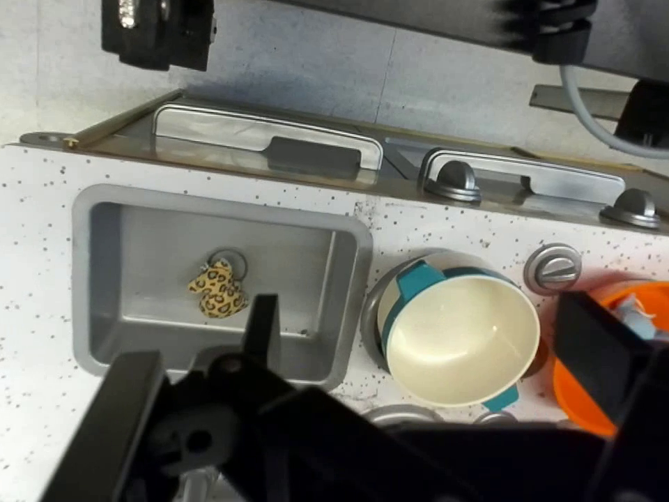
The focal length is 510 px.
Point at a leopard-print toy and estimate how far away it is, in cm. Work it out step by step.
Pixel: (224, 300)
Endpoints: (204, 267), (229, 316)
Apparent size = √((229 - 204)² + (316 - 267)²) = 55 px
Physical size ≈ 5.7 cm
Depth = focal length · physical size / apparent size = 510 · 5.7 / 55 = 52.9 cm
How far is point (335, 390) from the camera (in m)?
0.520
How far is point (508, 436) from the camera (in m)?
0.094
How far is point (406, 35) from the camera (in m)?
0.941
